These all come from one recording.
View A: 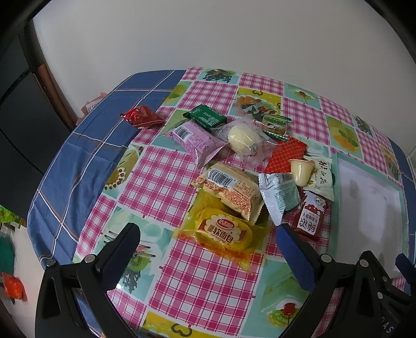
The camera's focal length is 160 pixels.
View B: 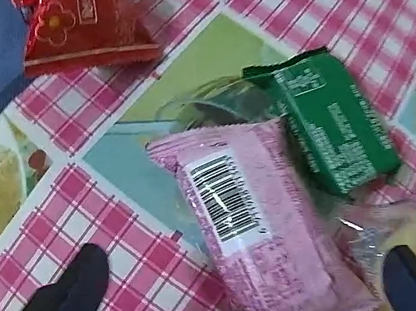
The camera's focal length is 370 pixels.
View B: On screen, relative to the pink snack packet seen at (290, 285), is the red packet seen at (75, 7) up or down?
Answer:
Up
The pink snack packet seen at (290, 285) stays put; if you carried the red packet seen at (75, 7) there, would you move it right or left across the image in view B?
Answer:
Right
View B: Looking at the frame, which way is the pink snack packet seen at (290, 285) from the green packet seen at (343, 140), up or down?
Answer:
Down
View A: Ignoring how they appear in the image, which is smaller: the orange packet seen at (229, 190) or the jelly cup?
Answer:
The jelly cup
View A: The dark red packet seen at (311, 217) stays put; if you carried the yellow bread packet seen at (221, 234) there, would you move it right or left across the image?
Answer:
Right
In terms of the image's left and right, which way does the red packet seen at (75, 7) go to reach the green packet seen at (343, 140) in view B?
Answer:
Right
